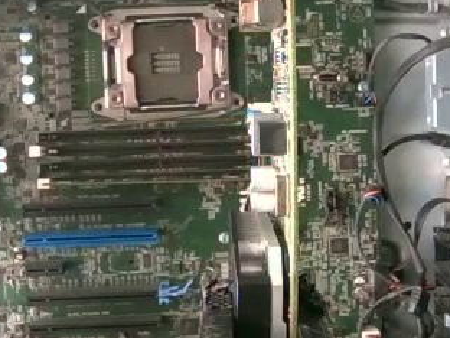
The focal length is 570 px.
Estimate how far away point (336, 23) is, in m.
0.391
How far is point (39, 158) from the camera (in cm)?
38.1
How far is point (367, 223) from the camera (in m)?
0.396
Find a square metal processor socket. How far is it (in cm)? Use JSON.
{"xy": [166, 52], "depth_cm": 38.5}
